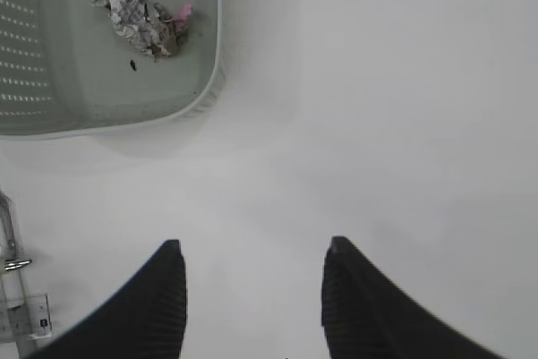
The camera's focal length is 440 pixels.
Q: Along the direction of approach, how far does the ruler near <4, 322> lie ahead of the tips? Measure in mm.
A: 145 millimetres
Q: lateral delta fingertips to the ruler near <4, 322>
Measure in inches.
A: left: 6.9 inches
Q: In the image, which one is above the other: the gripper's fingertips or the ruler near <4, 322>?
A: the gripper's fingertips
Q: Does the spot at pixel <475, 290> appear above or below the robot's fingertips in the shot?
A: below
